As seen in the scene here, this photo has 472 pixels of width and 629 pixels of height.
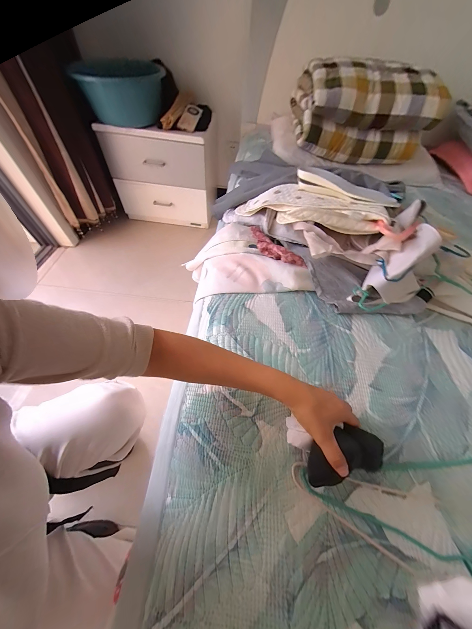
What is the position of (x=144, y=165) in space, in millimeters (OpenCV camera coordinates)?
(-493, -803, 1132)

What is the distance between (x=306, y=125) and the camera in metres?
0.724

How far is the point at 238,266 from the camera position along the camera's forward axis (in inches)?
21.28

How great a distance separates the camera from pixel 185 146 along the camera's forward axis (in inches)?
39.54

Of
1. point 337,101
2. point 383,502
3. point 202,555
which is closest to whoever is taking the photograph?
point 202,555

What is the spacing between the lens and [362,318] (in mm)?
474

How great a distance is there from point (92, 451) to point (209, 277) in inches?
17.56

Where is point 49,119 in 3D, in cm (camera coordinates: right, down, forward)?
(-94.1, -98.6, 105.9)

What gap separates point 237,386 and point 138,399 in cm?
26.3

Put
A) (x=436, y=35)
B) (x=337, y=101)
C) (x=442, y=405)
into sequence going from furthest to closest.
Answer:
(x=436, y=35) → (x=337, y=101) → (x=442, y=405)

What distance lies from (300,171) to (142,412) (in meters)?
0.694

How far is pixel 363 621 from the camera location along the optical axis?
0.238m

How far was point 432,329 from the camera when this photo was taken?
47.1 centimetres

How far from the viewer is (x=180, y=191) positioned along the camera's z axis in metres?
1.194

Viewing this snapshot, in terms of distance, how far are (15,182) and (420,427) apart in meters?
1.768

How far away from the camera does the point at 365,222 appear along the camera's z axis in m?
0.439

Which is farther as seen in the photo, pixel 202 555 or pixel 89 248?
pixel 89 248

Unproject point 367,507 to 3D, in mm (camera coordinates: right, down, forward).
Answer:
(184, 272, 295)

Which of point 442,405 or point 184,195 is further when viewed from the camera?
point 184,195

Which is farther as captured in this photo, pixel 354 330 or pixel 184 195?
pixel 184 195

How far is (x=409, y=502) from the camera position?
11.86 inches

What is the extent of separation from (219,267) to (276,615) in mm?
574

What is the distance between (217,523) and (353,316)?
1.460ft
